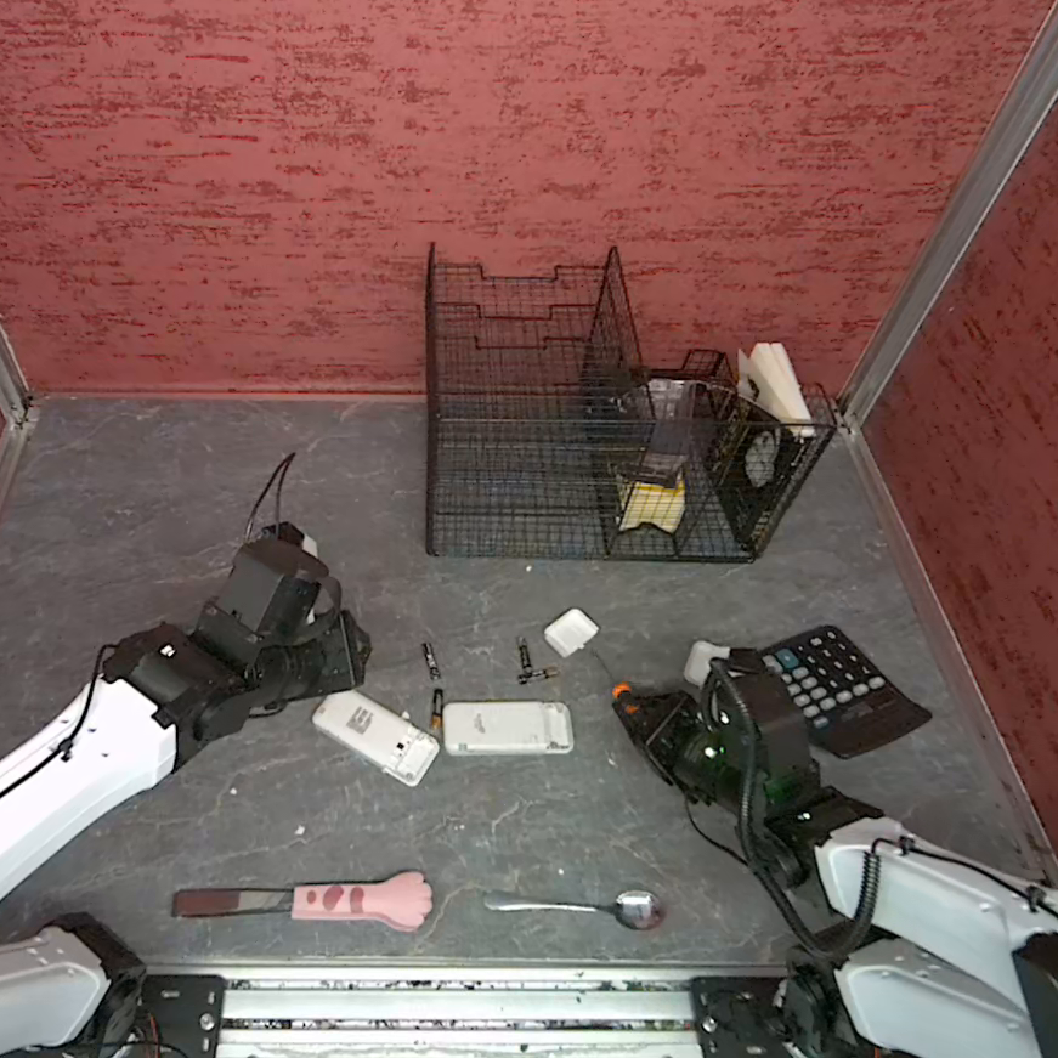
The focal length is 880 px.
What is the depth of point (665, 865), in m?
0.848
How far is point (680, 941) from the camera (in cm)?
80.0
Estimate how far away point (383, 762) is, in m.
0.894
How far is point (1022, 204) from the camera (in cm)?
96.0
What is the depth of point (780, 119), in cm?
95.6
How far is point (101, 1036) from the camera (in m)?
0.659
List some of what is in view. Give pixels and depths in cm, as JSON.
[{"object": "metal spoon", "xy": [640, 910], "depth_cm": 79.4}, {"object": "pink cat paw knife", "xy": [403, 901], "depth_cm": 79.6}, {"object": "black wire basket", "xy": [549, 435], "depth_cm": 120.5}, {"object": "white papers in basket", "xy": [764, 374], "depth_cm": 99.8}]
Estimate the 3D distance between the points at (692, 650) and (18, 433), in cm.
94.5
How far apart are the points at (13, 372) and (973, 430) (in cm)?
123.5
